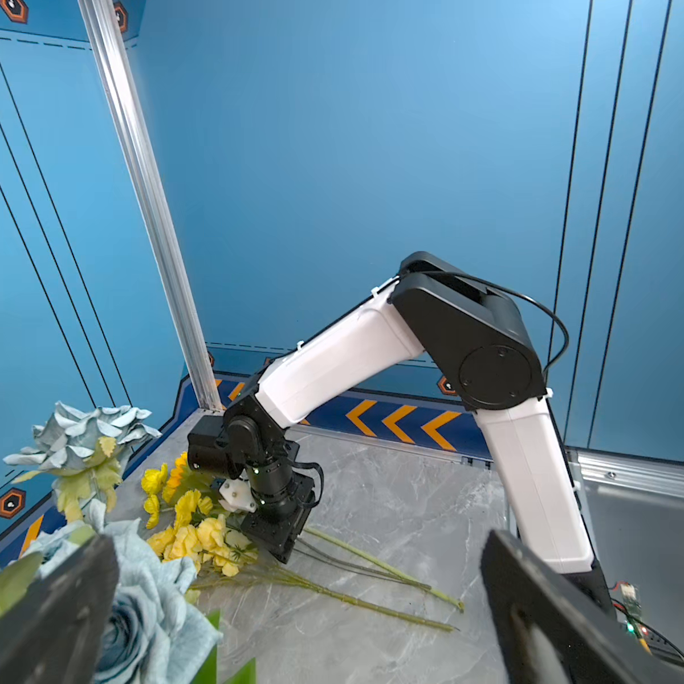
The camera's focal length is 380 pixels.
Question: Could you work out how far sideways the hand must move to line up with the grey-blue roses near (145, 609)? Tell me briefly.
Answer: 0.072m to the left or so.

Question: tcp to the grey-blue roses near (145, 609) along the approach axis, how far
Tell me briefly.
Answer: 0.042m or so.

